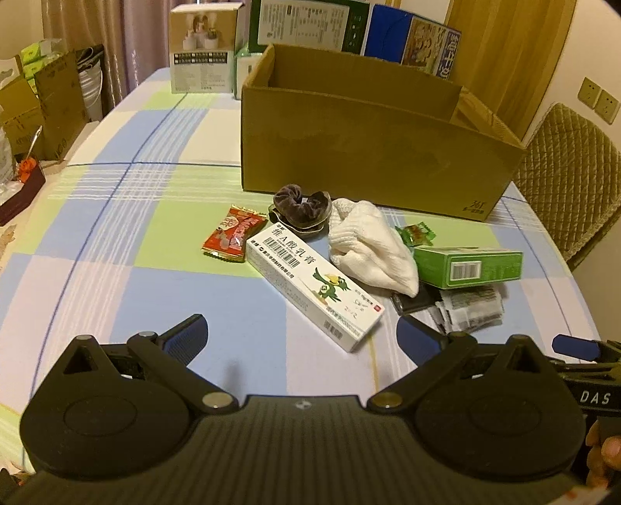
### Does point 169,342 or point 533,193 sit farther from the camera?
It's point 533,193.

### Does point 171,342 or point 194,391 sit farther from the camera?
It's point 171,342.

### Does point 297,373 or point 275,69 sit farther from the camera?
It's point 275,69.

